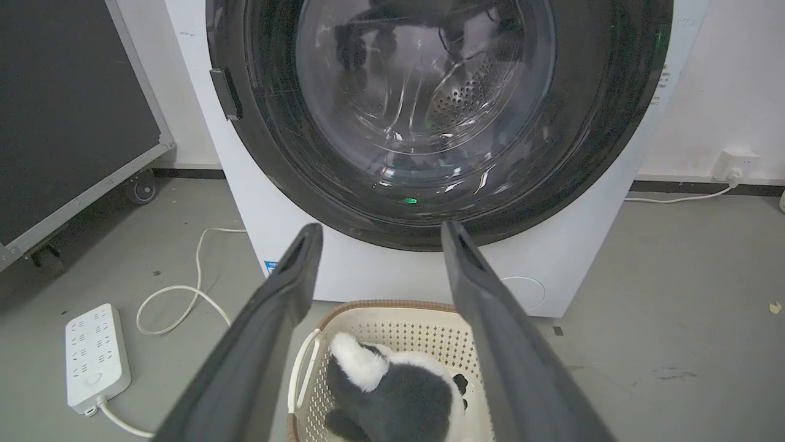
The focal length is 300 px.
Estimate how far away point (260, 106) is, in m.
0.382
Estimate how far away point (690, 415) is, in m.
0.460
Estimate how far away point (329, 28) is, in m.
0.359
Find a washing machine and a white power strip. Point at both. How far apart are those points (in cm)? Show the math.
Washing machine: at (409, 114), depth ≈ 42.6 cm
White power strip: at (96, 358), depth ≈ 56.2 cm
Difference in the image plane ≈ 74.2 cm
Depth difference = 56.2 - 42.6 = 13.6 cm
Distance = sqrt(difference in the image plane^2 + depth difference^2) = sqrt(74.2^2 + 13.6^2) = 75.4 cm
